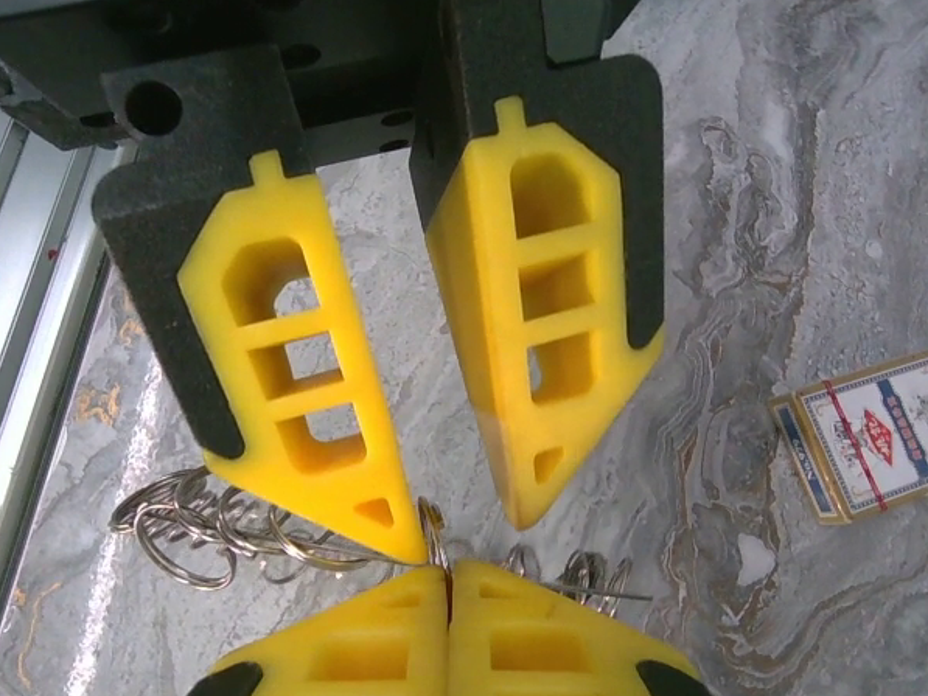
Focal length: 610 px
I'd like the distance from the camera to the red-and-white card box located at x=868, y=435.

264 mm

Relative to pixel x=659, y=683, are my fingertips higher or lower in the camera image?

Higher

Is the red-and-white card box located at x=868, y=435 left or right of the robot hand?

Right

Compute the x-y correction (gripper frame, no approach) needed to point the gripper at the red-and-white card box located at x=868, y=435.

Right: 187 mm / down: 68 mm

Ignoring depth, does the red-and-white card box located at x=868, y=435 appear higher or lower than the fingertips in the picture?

Higher

